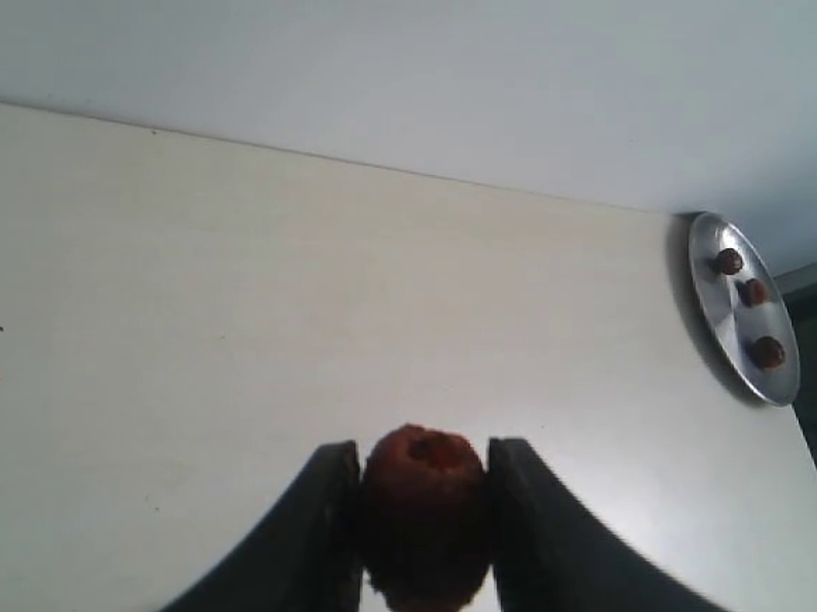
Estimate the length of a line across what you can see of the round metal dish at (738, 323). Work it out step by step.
Real size ≈ 20.5 cm
Edges: (697, 216), (791, 403)
Size in pixels = sqrt((791 - 697)^2 + (403 - 216)^2) = 209 px
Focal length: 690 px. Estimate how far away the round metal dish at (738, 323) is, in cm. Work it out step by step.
Distance = focal length * real size / size in pixels = 690 * 20.5 / 209 = 67.7 cm
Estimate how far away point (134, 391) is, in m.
0.275
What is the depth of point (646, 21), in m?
0.341
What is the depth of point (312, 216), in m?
0.372
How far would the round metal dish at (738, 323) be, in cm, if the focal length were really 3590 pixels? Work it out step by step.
Distance = focal length * real size / size in pixels = 3590 * 20.5 / 209 = 352.1 cm
